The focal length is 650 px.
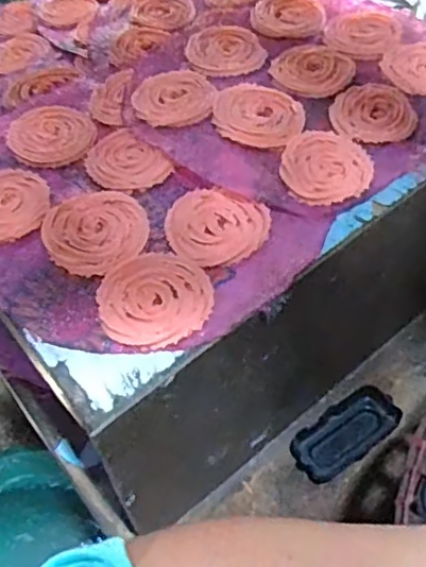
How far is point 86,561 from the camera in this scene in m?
0.310

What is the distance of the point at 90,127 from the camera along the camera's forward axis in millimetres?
621

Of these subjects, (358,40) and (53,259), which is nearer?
(53,259)

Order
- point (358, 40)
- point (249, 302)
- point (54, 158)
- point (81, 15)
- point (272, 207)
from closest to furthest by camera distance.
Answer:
point (249, 302)
point (272, 207)
point (54, 158)
point (358, 40)
point (81, 15)

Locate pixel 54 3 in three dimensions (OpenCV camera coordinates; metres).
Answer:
(-0.202, -0.356, 0.793)

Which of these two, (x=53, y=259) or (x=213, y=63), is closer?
(x=53, y=259)

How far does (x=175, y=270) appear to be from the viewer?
1.663 feet

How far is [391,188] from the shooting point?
1.800ft

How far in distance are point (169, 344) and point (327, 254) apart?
0.487 feet

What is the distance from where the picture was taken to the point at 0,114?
2.087 feet

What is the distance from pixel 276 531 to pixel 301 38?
0.537 m

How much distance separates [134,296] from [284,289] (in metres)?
0.115

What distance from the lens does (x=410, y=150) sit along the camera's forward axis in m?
0.578

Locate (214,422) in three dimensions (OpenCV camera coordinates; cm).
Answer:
(0.1, 11.5, 55.5)

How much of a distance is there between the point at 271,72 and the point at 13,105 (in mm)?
267

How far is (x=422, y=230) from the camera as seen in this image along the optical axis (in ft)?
1.969

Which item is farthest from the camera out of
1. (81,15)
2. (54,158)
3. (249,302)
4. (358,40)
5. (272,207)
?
(81,15)

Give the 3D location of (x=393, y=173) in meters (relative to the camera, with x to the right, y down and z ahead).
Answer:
(0.159, -0.097, 0.562)

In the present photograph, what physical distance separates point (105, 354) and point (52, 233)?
125 millimetres

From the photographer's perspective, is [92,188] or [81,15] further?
[81,15]

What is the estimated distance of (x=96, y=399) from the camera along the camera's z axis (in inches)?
17.80

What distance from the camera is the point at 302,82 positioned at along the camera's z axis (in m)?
0.635

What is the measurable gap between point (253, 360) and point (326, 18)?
15.76 inches
